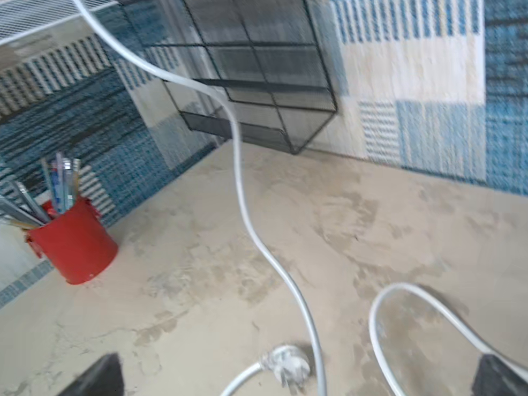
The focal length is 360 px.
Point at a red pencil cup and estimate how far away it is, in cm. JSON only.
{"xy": [75, 241], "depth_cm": 57.8}
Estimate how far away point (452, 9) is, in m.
0.431
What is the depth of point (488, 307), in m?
0.364
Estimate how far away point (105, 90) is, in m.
0.749
